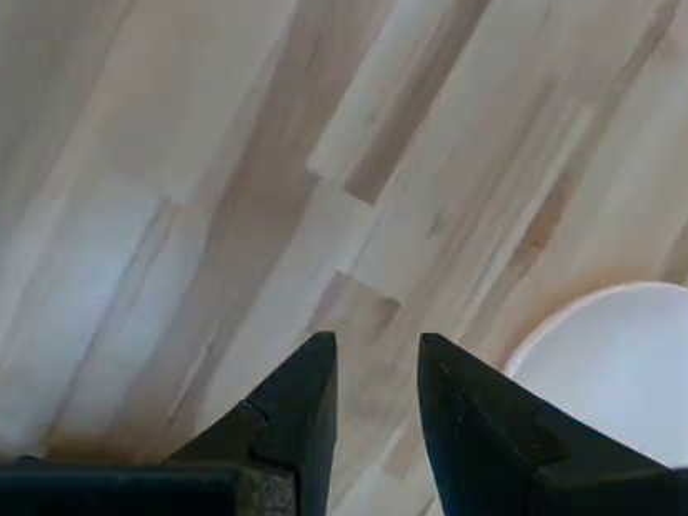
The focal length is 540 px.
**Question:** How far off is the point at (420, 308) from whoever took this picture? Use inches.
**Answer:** 12.4 inches.

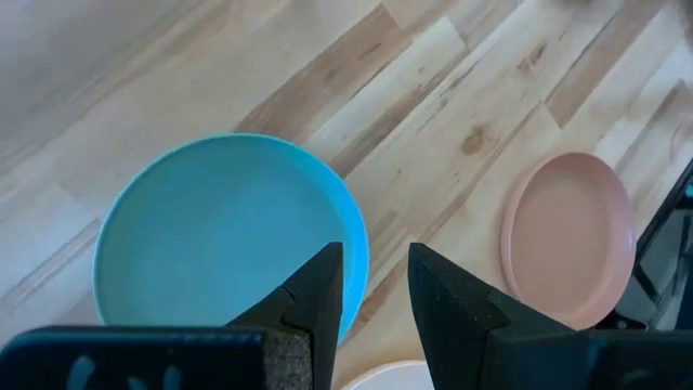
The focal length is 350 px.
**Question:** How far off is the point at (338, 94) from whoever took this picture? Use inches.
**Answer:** 11.5 inches.

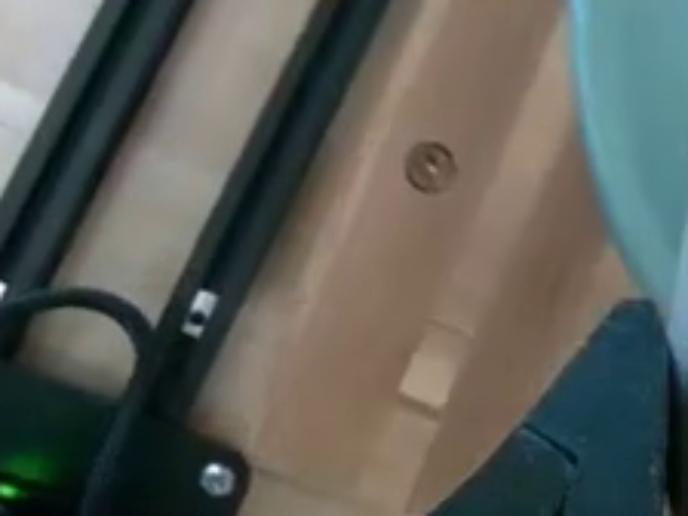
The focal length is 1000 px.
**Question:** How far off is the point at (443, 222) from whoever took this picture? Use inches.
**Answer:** 6.9 inches.

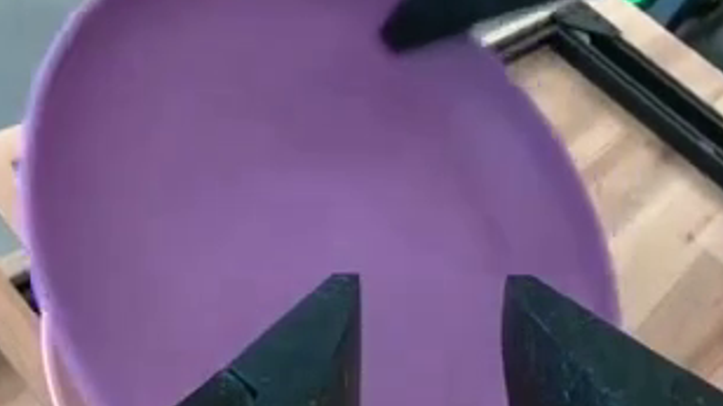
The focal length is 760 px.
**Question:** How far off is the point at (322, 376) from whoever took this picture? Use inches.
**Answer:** 2.9 inches.

